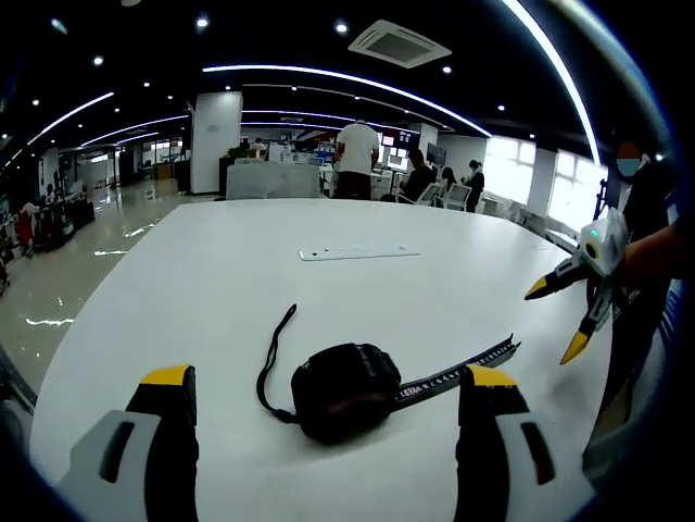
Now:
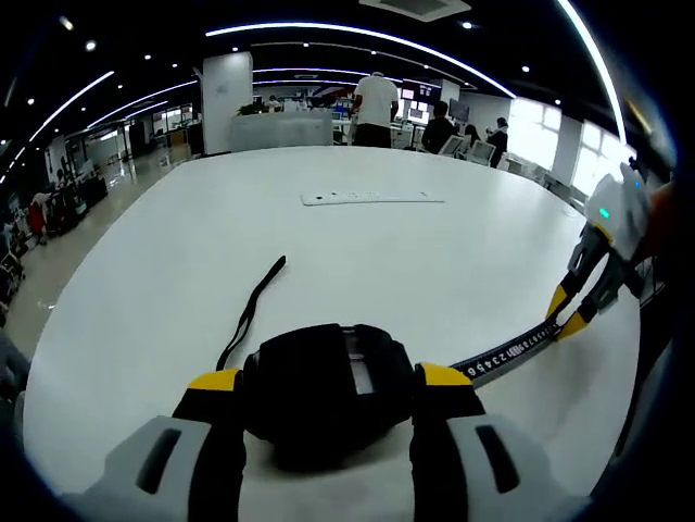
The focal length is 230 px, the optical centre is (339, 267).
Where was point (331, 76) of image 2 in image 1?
[315, 120]
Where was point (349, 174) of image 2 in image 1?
[337, 230]
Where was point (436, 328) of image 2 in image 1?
[413, 355]
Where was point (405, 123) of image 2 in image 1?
[385, 169]
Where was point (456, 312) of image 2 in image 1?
[428, 343]
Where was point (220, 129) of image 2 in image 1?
[208, 169]
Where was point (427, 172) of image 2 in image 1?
[405, 224]
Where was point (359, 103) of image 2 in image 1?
[342, 151]
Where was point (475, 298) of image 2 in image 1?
[443, 332]
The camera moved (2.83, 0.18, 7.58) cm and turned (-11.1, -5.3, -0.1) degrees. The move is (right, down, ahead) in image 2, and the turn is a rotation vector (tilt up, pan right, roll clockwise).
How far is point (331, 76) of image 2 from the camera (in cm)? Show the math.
Match in image 1: (315, 120)
Lens distortion: too large to triangulate
Depth ≈ 474.9 cm
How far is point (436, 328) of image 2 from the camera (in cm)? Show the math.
Match in image 1: (413, 355)
Lens distortion: too large to triangulate
Depth ≈ 18.9 cm
